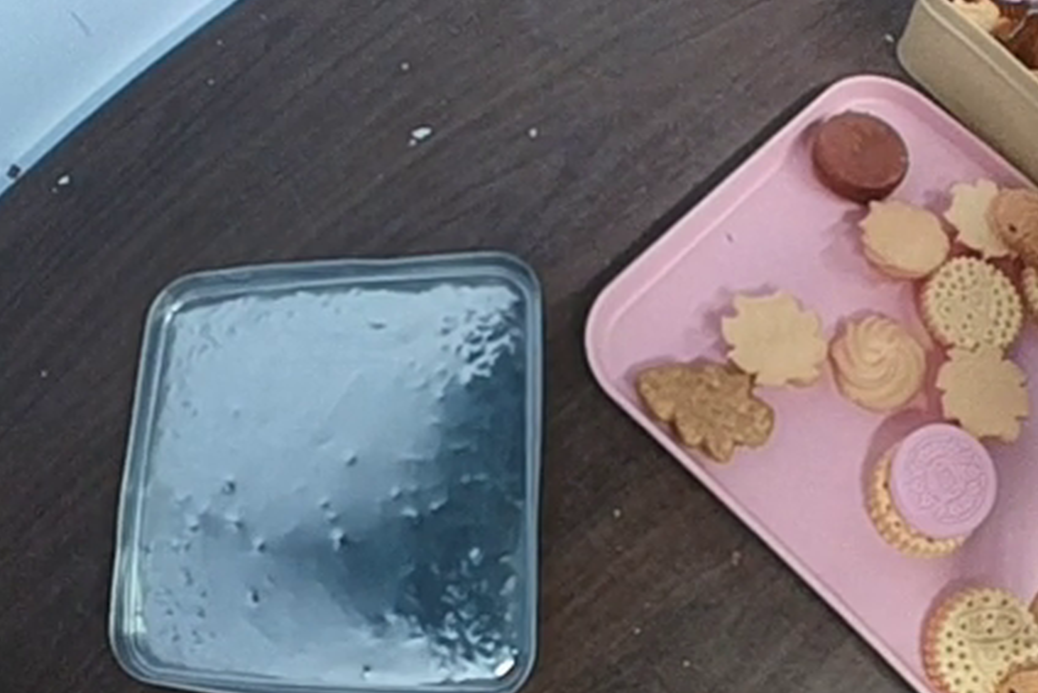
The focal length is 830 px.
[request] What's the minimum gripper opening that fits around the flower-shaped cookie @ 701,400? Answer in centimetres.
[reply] 3.4 centimetres
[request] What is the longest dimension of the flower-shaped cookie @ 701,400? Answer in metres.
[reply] 0.055 metres
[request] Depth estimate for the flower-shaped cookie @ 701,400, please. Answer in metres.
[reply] 0.316 metres
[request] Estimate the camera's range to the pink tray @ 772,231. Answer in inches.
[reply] 13.6 inches
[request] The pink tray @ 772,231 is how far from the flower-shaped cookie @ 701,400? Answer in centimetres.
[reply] 9.1 centimetres
